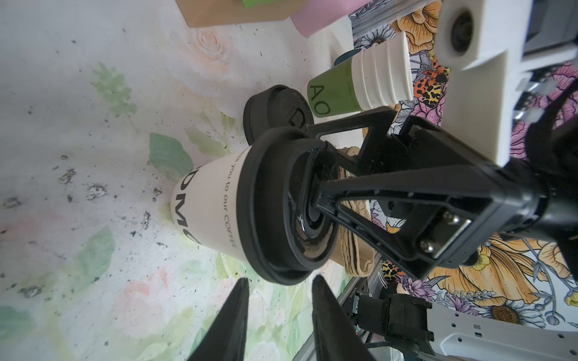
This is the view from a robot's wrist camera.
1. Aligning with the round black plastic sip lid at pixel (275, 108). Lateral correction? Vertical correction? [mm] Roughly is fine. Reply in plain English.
The gripper is lined up with the round black plastic sip lid at pixel (275, 108) once it moves 4 mm to the left and 47 mm up.
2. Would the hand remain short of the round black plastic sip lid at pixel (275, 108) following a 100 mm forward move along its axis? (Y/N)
Y.
